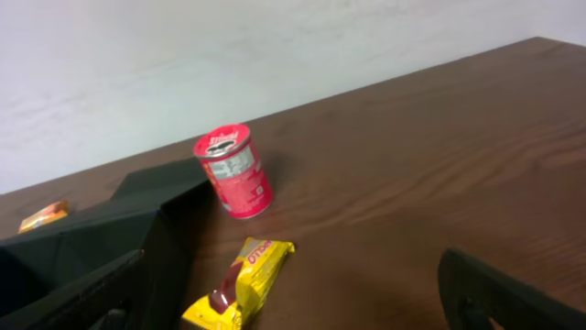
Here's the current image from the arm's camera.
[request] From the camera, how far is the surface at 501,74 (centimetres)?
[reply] about 51.0 cm
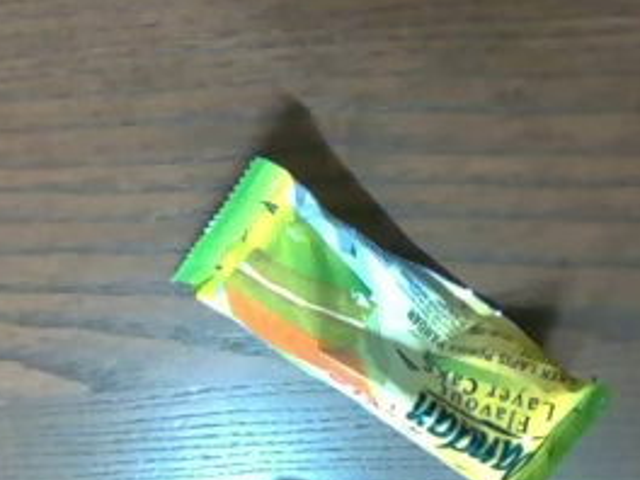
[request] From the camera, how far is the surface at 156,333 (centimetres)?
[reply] about 25.4 cm
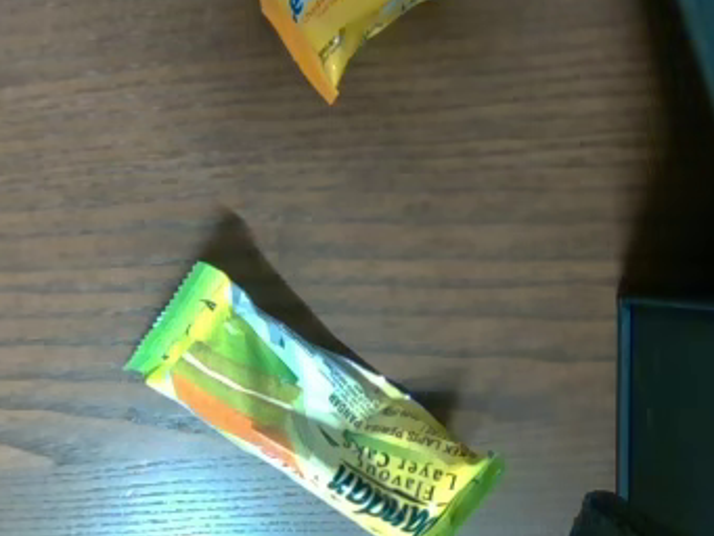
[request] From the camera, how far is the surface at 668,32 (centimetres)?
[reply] about 25.3 cm
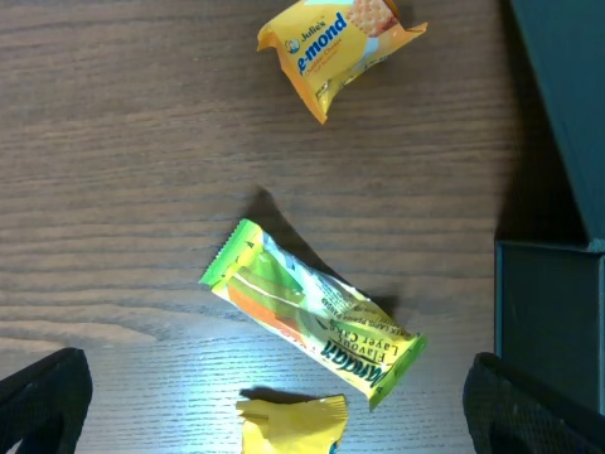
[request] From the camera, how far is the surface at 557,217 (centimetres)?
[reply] about 24.4 cm
